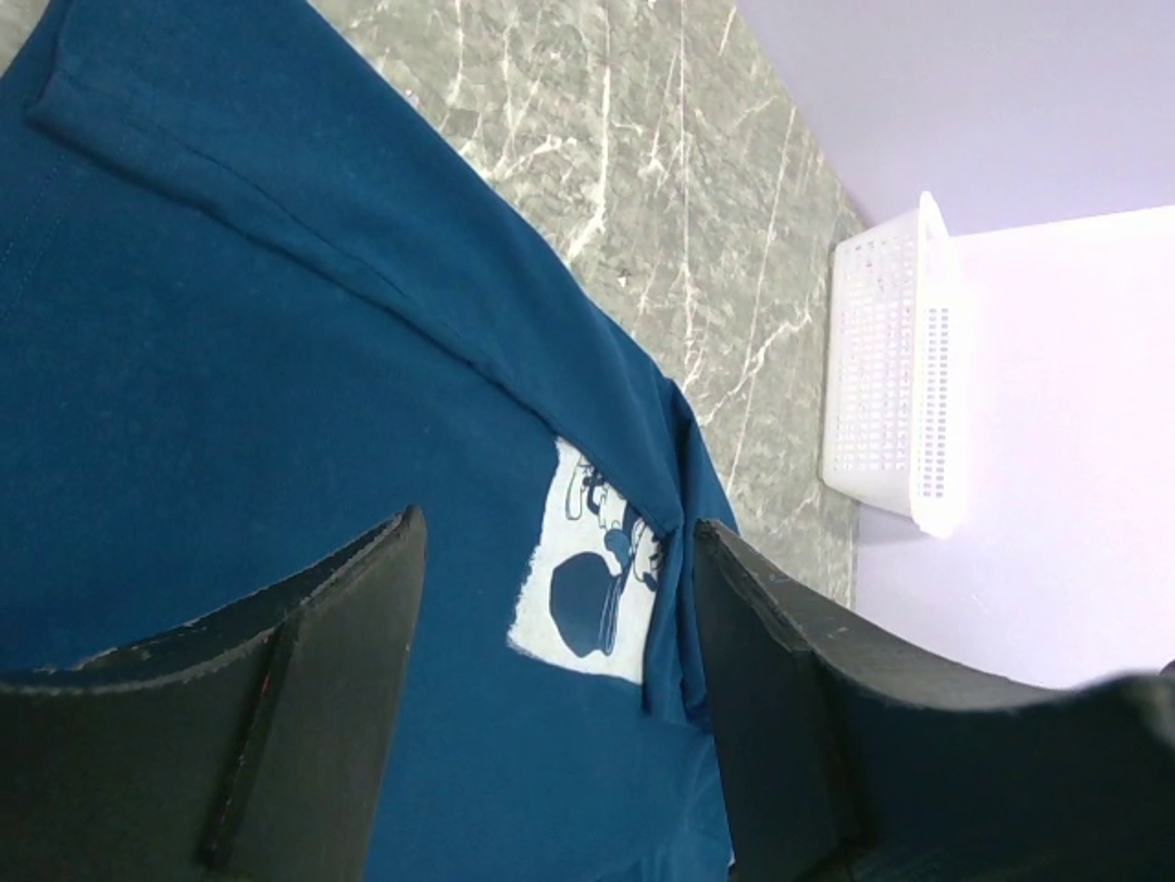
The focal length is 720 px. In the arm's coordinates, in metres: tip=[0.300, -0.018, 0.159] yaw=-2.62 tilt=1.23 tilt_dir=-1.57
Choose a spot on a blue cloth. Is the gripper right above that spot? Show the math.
Blue cloth: at (283, 331)
Spot straight below the gripper: (207, 516)
Offset right in the picture: about 0.023 m
Offset up in the picture: about 0.066 m
Picture right, in the arm's axes = (cos(yaw), sin(yaw)) = (cos(-2.62), sin(-2.62)) = (-0.867, -0.498)
Picture up, in the arm's axes = (-sin(yaw), cos(yaw)) = (0.498, -0.867)
Move = offset right * picture right + offset up * picture up = 0.023 * (-0.867, -0.498) + 0.066 * (0.498, -0.867) = (0.013, -0.069) m
Goal = tip + move = (0.300, -0.018) + (0.013, -0.069) = (0.313, -0.087) m
Distance to move = sqrt(0.013^2 + (-0.069)^2) = 0.070 m
Lined up (within 0.02 m)? 0.070 >= 0.02, so no
